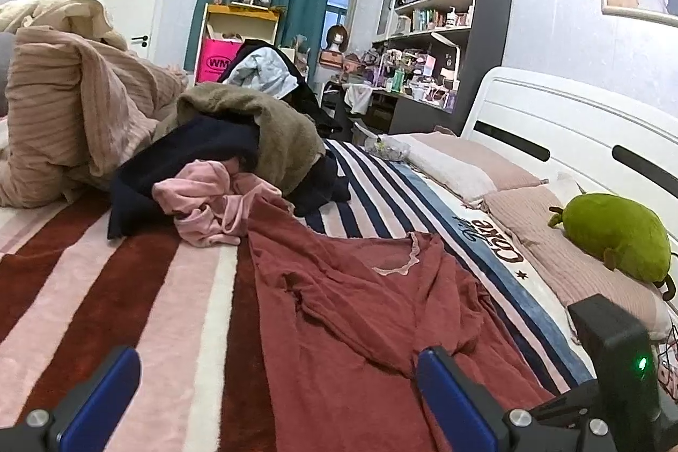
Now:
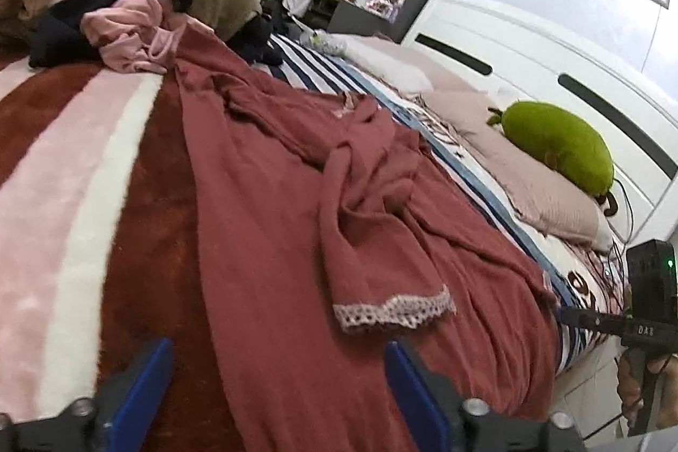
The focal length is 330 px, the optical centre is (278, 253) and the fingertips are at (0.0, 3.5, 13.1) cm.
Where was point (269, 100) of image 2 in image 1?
[336, 293]
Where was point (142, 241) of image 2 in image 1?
out of view
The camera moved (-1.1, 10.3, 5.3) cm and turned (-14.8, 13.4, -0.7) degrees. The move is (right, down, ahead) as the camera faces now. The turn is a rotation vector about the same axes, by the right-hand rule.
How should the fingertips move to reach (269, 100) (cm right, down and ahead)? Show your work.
Match in image 1: (336, 293)
Lens distortion: too large to triangulate
Depth ≈ 29.1 cm
Right of the camera ≈ -0.9 cm
Down from the camera ≈ -14.6 cm
From the fingertips = (right, down, depth) − fingertips = (-0.9, -14.6, 29.1) − (0.0, 3.5, 13.1) = (-0.9, -18.1, 16.0) cm
Between the fingers? no
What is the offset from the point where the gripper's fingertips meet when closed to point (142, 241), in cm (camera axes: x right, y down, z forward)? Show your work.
Match in image 1: out of view, so can't triangulate
Depth ≈ 14.7 cm
Right of the camera ≈ -6.4 cm
Down from the camera ≈ -0.6 cm
From the fingertips = (right, down, depth) − fingertips = (-6.4, -0.6, 14.7) − (0.0, 3.5, 13.1) = (-6.4, -4.1, 1.6) cm
Between the fingers? no
